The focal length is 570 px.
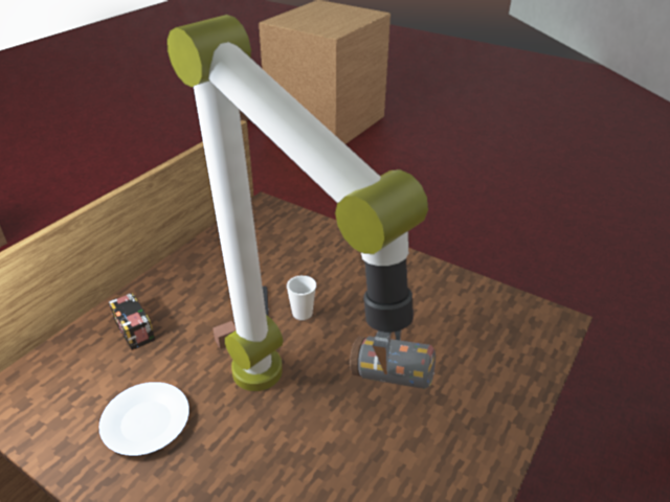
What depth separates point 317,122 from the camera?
0.851 meters

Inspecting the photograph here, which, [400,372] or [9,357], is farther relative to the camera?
[9,357]

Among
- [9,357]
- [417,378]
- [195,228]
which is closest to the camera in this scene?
[417,378]

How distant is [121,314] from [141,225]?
1.088ft

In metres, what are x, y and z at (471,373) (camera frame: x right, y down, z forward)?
(0.331, 0.297, 1.388)

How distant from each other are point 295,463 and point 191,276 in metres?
0.688

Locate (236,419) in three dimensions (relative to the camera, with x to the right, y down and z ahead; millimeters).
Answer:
(-221, 377, 1280)

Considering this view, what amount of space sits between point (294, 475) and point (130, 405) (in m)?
0.417

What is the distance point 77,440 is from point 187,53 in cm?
85.8

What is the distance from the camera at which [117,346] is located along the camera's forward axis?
1451mm

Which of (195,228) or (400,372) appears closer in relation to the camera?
(400,372)

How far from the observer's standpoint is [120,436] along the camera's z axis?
1.236m

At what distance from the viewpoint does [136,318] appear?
1427mm

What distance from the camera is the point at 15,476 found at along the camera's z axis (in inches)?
62.73

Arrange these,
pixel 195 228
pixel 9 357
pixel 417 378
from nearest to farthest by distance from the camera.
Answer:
pixel 417 378 < pixel 9 357 < pixel 195 228

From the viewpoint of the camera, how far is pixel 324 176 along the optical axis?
0.825 meters

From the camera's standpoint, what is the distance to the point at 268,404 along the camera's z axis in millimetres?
1314

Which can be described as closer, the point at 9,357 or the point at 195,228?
the point at 9,357

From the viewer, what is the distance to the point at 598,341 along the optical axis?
231.2 centimetres

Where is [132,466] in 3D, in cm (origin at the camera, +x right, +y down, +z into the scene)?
(-41.9, 44.7, 118.7)

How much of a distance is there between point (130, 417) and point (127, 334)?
0.709ft

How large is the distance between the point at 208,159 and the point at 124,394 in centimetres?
62.4

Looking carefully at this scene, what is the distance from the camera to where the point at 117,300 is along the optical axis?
1478mm
